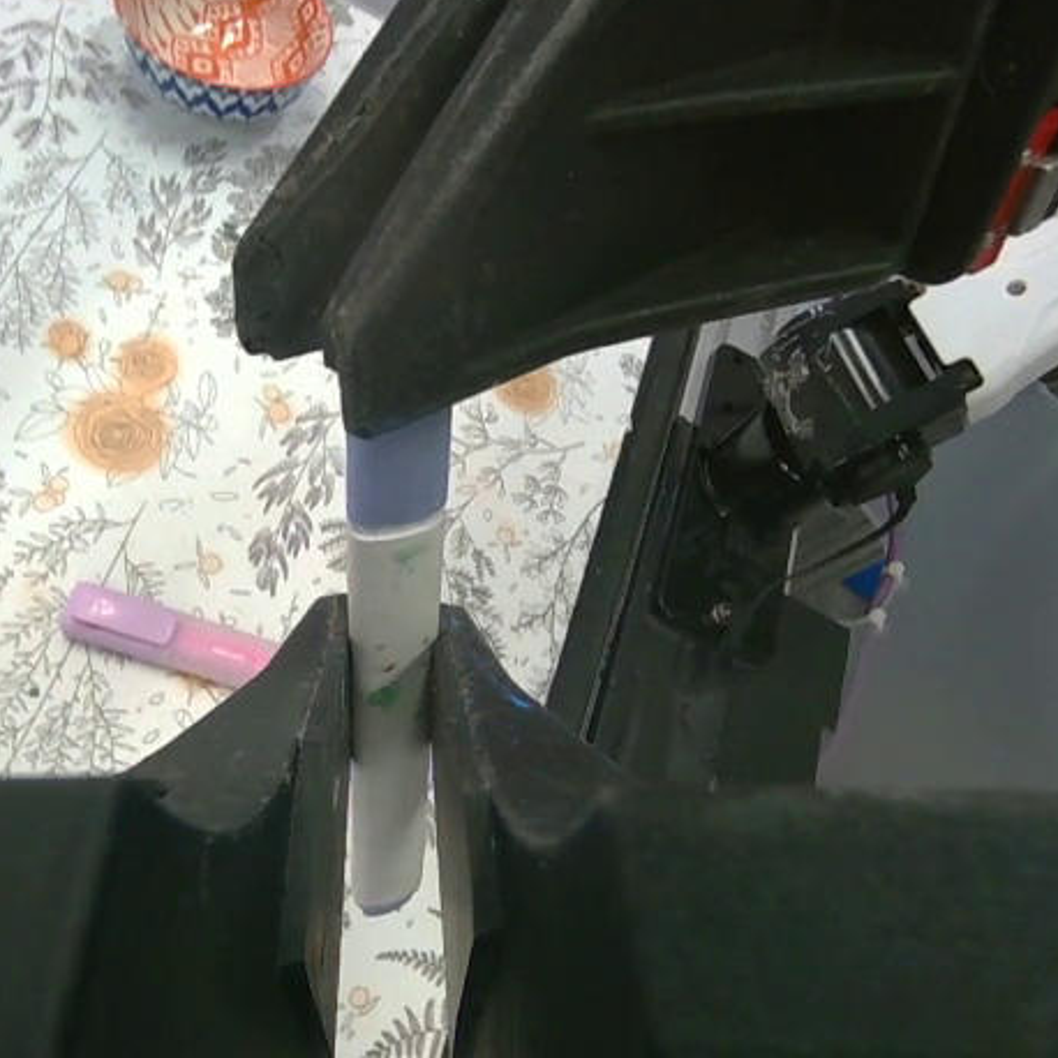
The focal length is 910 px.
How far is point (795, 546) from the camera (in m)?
0.512
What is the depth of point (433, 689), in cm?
12.3
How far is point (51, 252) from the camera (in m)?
0.454
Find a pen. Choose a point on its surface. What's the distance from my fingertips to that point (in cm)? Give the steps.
Where the fingertips would meet: pixel (391, 621), depth ≈ 14.9 cm
Pen: pixel (112, 620), depth ≈ 36.6 cm
Forward = object depth − fingertip depth = 36.6 − 14.9 = 21.7 cm
Right of the fingertips ≈ -11.5 cm
Down from the fingertips ≈ 2.6 cm
Total distance = √(forward² + right² + down²) = √(21.7² + (-11.5)² + 2.6²) = 24.7 cm
